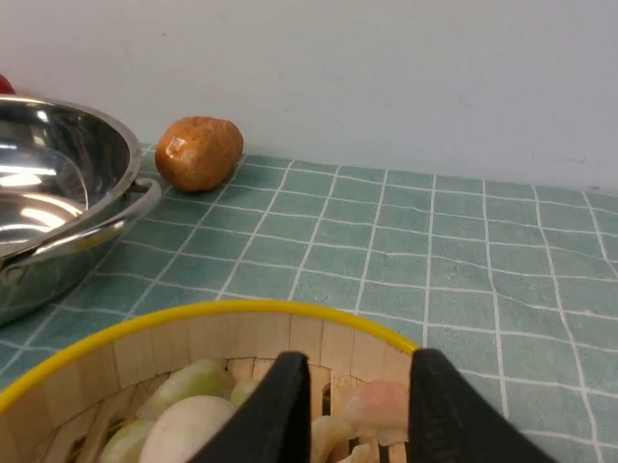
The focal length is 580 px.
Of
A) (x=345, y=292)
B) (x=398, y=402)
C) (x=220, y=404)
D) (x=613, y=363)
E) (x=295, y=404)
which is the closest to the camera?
(x=295, y=404)

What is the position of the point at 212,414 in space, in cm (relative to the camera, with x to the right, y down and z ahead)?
(-4.1, 7.8, 25.1)

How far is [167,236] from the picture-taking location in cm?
48.2

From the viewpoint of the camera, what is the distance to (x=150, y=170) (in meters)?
0.579

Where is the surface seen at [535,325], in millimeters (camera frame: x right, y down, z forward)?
(154, 64, 391)

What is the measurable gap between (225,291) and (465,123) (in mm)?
282

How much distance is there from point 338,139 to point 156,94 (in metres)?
0.189

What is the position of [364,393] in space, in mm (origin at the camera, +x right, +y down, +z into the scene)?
(29, 85, 304)

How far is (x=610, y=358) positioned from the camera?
0.365m

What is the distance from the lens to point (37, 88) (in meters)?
0.628

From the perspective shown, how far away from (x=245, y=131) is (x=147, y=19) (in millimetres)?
135

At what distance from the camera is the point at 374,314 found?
1.318 ft

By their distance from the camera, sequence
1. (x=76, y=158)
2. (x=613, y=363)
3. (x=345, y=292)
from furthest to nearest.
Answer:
(x=76, y=158)
(x=345, y=292)
(x=613, y=363)

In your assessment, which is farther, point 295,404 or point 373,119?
point 373,119

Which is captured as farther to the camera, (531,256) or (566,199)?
(566,199)

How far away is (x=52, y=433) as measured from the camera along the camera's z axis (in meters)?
0.276

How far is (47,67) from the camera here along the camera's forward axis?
2.006 feet

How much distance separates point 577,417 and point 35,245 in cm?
32.1

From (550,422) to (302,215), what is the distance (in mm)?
270

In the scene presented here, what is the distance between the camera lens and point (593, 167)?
1.785 feet

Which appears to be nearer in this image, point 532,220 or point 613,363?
point 613,363

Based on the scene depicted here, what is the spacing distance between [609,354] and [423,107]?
0.280m

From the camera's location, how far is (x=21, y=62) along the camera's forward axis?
2.014 feet
